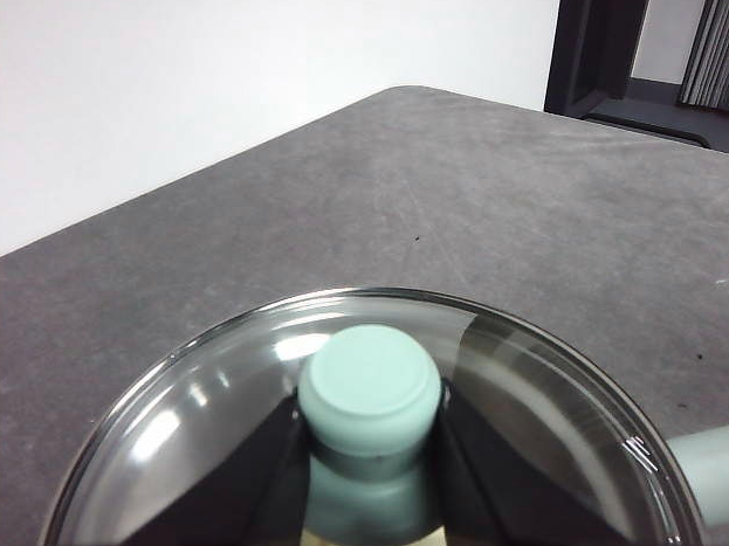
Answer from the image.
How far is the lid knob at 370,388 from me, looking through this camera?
10.0 cm
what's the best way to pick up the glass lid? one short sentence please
grip it by the knob in the middle and lift straight up.
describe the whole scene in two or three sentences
a clear lid with a metal rim and a pale mint green knob is in the foreground, with part of a matching mint green piece sticking out at the right. it's all on a mottled grey tabletop. behind the table there's a plain white wall, and something dark at the top right.
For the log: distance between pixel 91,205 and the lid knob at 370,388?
53.3 cm
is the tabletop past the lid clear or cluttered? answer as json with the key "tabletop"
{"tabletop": "clear"}
